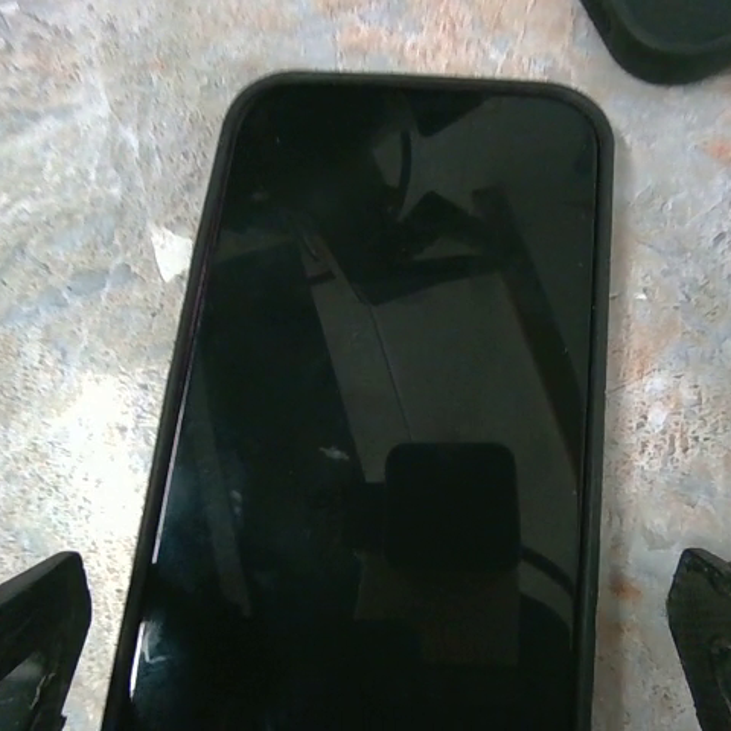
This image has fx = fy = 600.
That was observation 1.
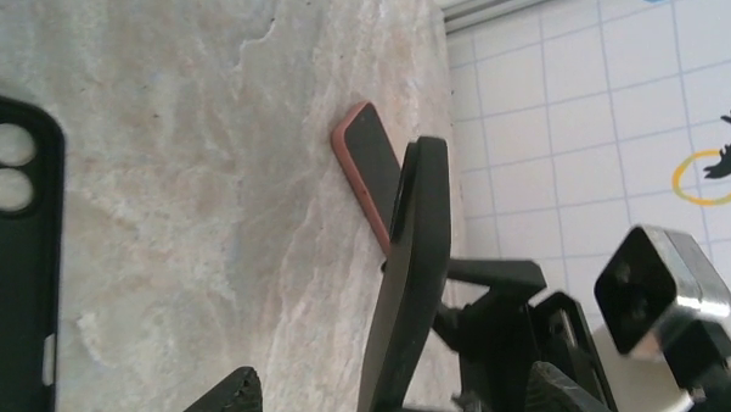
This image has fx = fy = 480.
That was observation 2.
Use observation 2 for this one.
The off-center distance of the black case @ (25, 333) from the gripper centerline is five inches left.
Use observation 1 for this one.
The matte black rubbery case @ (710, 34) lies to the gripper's right.
